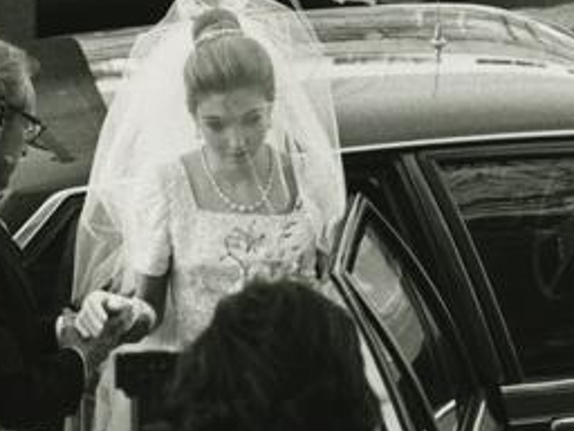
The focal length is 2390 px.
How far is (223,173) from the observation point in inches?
208

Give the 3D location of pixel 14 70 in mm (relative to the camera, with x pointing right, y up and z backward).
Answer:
(-541, 287, -4737)

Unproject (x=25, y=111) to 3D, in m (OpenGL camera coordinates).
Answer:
(-0.52, 0.21, -4.76)

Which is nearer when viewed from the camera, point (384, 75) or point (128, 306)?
point (128, 306)

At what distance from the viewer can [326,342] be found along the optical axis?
11.6 feet

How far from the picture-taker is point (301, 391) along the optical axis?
3.49m

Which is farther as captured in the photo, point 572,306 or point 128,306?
point 572,306

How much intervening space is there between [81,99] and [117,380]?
139cm

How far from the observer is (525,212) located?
574 cm

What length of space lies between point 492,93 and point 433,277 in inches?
19.6

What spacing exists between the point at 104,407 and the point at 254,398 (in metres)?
1.80

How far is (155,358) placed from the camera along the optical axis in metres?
4.39

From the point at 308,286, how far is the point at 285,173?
1620mm

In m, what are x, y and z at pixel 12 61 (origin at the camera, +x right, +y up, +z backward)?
(-0.55, 0.31, -4.76)

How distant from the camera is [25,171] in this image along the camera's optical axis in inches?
210

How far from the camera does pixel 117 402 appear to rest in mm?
5159

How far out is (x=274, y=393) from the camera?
349cm

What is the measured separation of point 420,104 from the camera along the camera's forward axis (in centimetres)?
561

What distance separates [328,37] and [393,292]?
0.86m

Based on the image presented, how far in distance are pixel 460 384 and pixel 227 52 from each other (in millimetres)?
972
